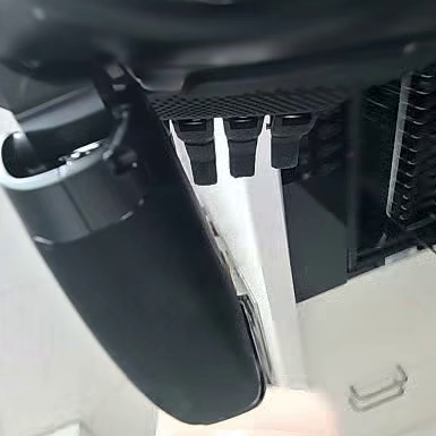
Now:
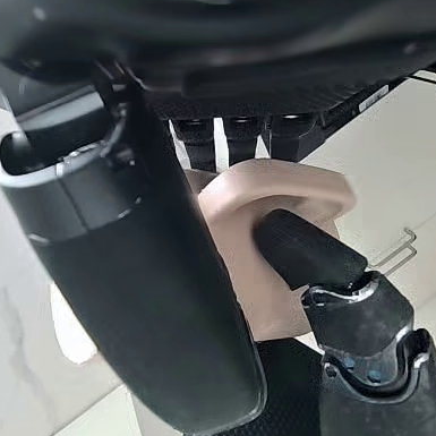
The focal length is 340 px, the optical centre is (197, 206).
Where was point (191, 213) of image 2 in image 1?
on the gripper
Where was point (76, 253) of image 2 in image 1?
on the gripper
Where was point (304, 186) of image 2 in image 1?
moved
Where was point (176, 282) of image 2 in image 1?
on the gripper
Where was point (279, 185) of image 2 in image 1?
moved
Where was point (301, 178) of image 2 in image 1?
moved
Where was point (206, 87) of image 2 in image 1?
on the gripper
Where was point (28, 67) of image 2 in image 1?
on the gripper
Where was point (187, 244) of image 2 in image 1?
on the gripper
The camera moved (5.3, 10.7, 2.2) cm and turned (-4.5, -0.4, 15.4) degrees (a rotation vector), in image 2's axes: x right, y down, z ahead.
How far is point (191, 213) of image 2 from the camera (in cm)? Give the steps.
In image 1: it moves with the camera, so can't triangulate
Depth by eye ~ 7.4 cm
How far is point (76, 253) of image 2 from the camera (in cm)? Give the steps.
In image 1: it moves with the camera, so can't triangulate
Depth by eye ~ 6.4 cm
